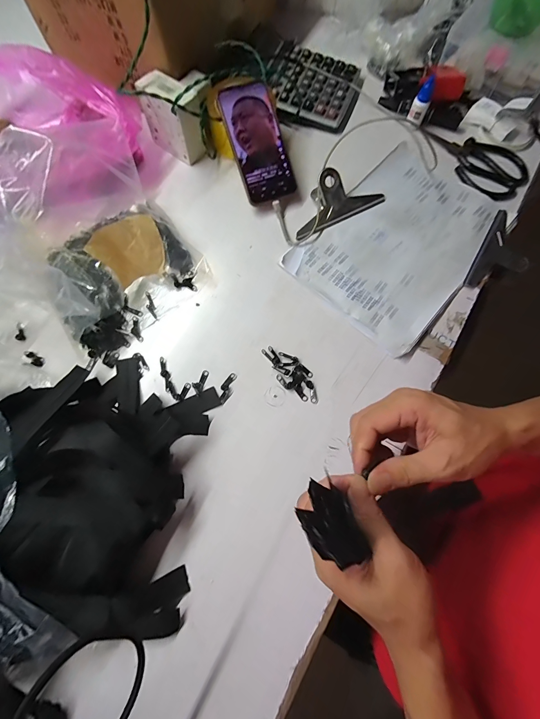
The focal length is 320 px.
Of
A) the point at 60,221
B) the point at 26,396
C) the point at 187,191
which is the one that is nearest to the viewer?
the point at 26,396

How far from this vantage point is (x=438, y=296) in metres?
0.435

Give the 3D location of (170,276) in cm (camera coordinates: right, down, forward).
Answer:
(-13.9, -11.6, 44.8)

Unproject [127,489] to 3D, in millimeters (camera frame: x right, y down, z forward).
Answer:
(-137, 125, 311)

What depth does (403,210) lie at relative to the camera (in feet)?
1.588

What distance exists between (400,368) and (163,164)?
19.18 inches

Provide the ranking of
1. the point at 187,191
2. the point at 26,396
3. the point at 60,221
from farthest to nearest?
the point at 187,191 → the point at 60,221 → the point at 26,396

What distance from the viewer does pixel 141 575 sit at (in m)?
0.311

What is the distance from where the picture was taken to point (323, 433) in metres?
0.383

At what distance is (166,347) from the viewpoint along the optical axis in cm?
41.9

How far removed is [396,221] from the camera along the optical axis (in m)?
0.477

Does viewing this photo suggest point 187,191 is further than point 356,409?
Yes

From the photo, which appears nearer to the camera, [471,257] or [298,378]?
[298,378]

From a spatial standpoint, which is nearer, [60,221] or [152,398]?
[152,398]

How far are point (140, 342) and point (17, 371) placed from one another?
145 mm

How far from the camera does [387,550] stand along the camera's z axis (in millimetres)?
231

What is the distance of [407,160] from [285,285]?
0.296 m

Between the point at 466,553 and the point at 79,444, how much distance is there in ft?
1.393

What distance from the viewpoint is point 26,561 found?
30.6 centimetres

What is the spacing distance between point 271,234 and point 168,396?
0.897 feet

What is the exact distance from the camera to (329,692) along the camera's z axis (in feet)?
3.409

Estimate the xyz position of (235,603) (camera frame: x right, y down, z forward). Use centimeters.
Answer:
(-3.6, 25.1, 33.1)

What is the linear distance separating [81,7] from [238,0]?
243 millimetres
